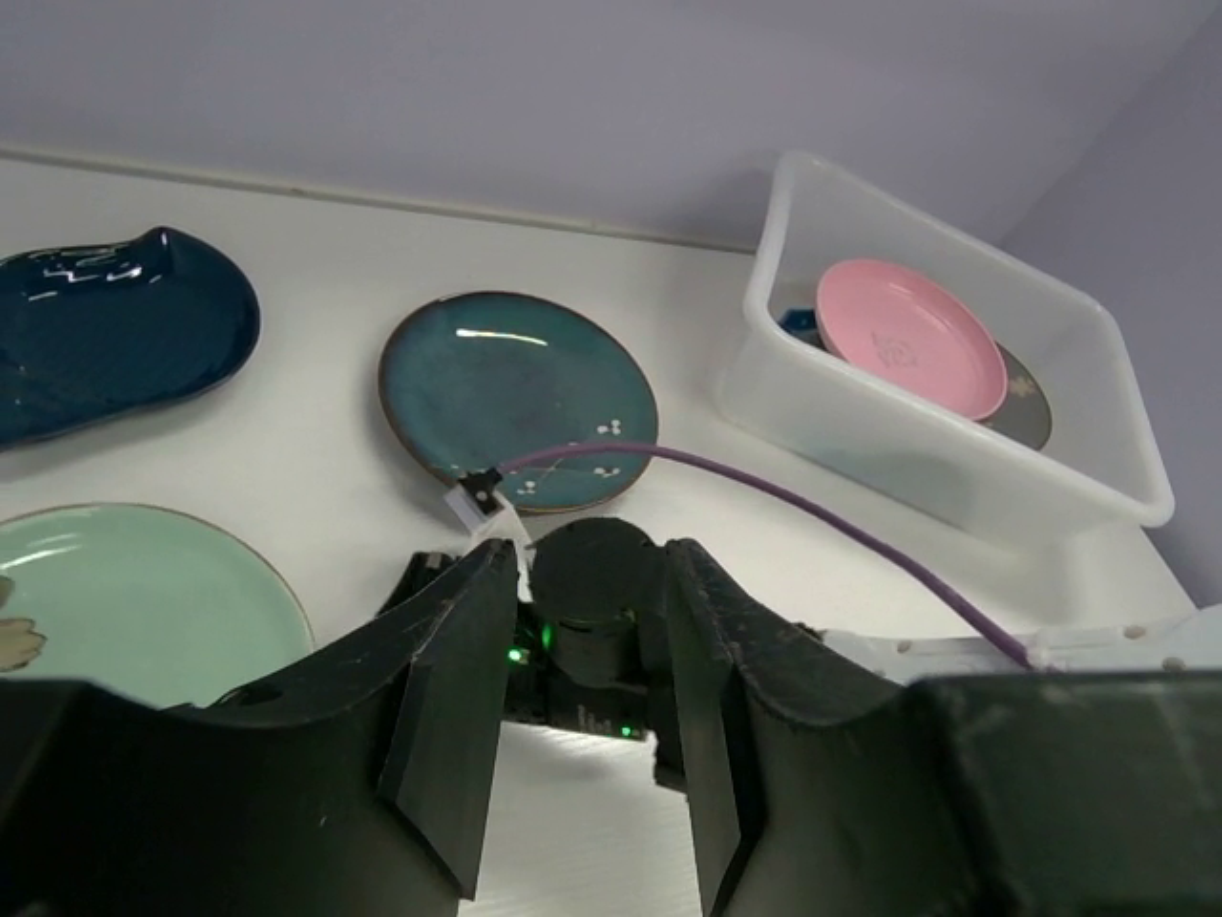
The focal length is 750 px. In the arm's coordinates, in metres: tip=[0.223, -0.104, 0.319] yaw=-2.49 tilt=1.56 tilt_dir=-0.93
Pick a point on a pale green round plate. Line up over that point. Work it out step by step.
Pale green round plate: pixel (142, 600)
Where the gripper would land: (411, 857)
Error right in the picture ≈ -0.165 m
Error up in the picture ≈ 0.116 m
Picture right, in the arm's axes = (cos(yaw), sin(yaw)) = (cos(-2.49), sin(-2.49)) = (-0.795, -0.606)
Picture up, in the arm's axes = (-sin(yaw), cos(yaw)) = (0.606, -0.795)
Move = error right * picture right + error up * picture up = -0.165 * (-0.795, -0.606) + 0.116 * (0.606, -0.795) = (0.201, 0.008) m
New position = tip + move = (0.223, -0.104) + (0.201, 0.008) = (0.424, -0.096) m
Distance to move = sqrt(0.201^2 + 0.008^2) = 0.201 m
Lined up already (within 0.02 m)? 0.201 >= 0.02, so no
